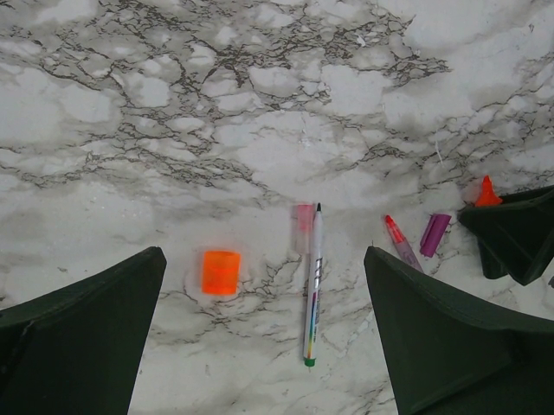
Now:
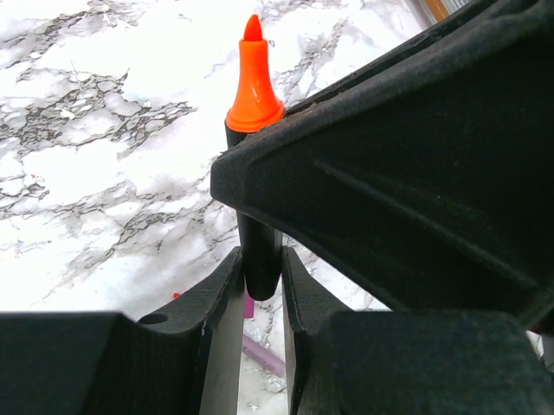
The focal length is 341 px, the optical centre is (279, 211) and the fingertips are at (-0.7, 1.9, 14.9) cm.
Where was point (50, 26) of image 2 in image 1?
out of view
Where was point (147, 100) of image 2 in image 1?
[418, 49]
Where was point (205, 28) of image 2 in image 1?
out of view
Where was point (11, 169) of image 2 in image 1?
[313, 73]
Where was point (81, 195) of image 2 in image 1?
[350, 112]
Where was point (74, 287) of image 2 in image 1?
[324, 181]
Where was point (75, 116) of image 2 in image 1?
[366, 45]
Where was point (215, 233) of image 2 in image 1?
[427, 180]
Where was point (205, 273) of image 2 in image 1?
[409, 209]
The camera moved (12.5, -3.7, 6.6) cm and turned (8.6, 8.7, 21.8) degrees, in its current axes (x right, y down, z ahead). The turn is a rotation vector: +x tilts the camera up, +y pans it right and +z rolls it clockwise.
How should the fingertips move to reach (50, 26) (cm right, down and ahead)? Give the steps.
Same point in image 1: out of view, so can't triangulate
Depth ≈ 24.6 cm
Right of the camera ≈ -16.8 cm
Down from the camera ≈ -13.6 cm
Offset = (right, down, depth) - fingertips = (-16.8, -13.6, 24.6) - (-0.7, 1.9, 14.9) = (-16.1, -15.5, 9.7) cm
Would closing now pinch that exact spot? no
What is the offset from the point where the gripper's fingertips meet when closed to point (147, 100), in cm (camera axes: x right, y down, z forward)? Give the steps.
Same point in image 1: (418, 49)
Lens distortion: small
With the camera's turn undone = (418, 49) rotated by (-8.6, -8.7, -21.8) degrees = (302, 85)
Parallax in x = 302 - 147 = 155 px
Pixels from centre = 302 - 279 = 23 px
Depth = (focal length · move right - pixels from centre · move ahead) / parallax = (341 · 12.5 - 23 · 6.6) / 155 = (4262.5 - 151.8) / 155 = 4110.7 / 155 = 26.5 cm
Right of the camera ≈ -10.4 cm
Down from the camera ≈ -8.7 cm
Offset = (right, down, depth) - fingertips = (-10.4, -8.7, 26.5) - (-0.7, 1.9, 14.9) = (-9.7, -10.6, 11.6) cm
Would closing now pinch that exact spot? no
